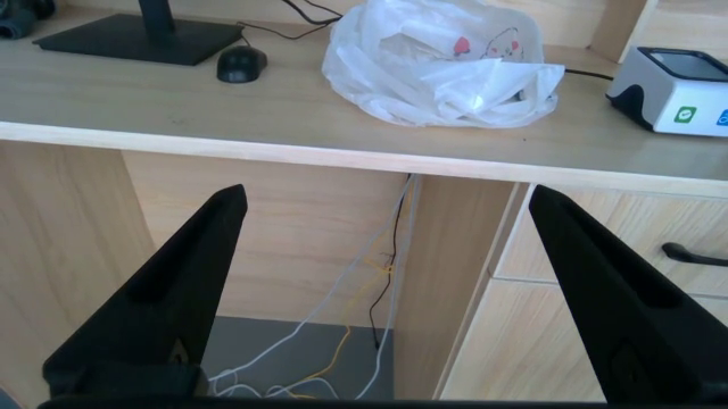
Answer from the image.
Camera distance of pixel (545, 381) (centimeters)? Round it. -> Its depth is about 57 cm.
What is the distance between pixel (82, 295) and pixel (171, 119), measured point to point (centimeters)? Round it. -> Around 74 cm, point to point.
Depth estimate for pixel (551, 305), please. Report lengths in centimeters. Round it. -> Estimated at 46 cm.
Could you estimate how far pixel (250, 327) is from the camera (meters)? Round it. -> 1.27 m.
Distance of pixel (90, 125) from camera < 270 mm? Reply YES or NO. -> NO.
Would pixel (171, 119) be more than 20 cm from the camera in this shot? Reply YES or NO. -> YES.
